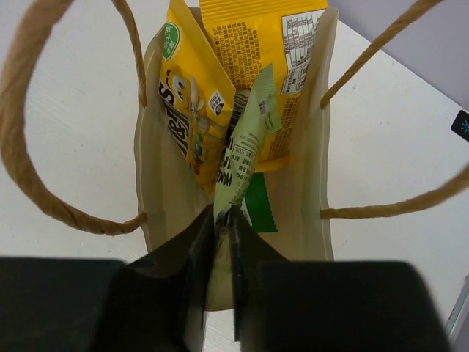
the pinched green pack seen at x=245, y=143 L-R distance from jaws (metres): right by 0.01
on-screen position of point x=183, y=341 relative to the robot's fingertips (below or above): below
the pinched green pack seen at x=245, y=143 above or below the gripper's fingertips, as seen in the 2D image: above
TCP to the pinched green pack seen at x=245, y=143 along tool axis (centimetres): 1
